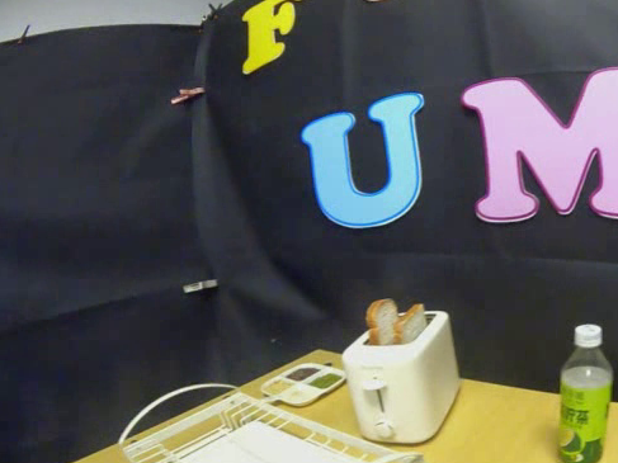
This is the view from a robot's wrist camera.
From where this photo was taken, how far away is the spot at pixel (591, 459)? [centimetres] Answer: 31.9 cm.
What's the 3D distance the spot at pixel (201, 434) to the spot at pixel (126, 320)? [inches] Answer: 22.1 in.
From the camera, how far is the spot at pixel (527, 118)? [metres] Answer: 0.606 m.
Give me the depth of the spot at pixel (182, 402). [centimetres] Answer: 109.6 cm.
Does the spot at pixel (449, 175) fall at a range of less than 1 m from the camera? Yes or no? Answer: Yes.
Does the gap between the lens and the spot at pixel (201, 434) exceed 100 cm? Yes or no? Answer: No.
